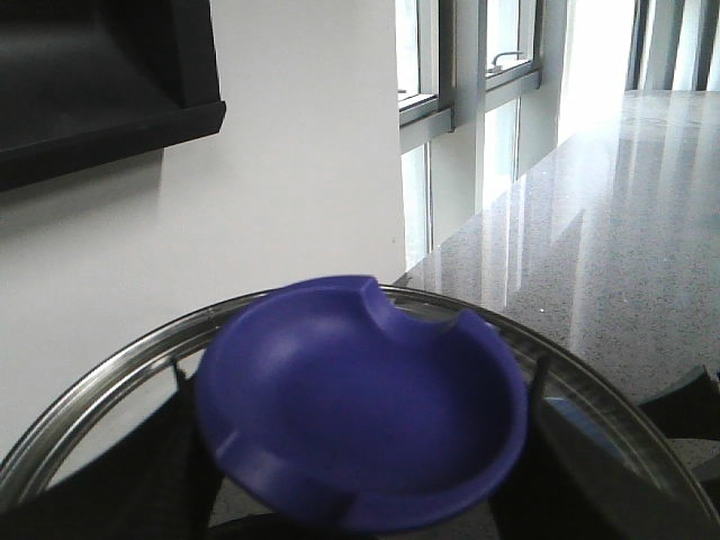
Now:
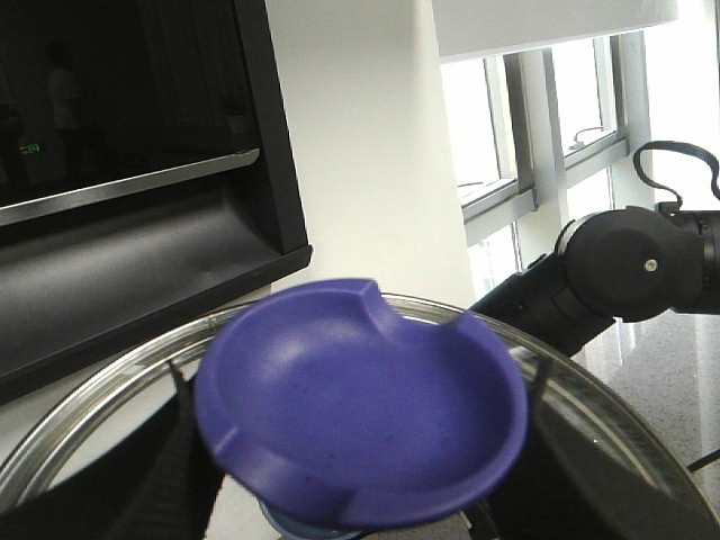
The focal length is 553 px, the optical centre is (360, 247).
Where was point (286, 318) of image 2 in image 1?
moved
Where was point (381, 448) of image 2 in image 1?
moved
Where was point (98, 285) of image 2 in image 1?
out of view
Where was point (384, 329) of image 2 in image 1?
moved
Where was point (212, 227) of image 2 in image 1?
[73, 50]
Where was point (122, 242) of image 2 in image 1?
out of view
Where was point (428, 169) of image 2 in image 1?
[368, 42]
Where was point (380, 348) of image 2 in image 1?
moved
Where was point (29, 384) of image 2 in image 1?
out of view
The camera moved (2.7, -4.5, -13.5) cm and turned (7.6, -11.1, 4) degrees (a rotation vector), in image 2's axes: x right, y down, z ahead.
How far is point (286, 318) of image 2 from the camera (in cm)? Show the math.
Match in image 1: it moved, so can't triangulate
Estimated depth ~ 11.8 cm
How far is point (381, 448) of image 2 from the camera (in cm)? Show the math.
Match in image 1: it moved, so can't triangulate
Estimated depth ~ 10.2 cm
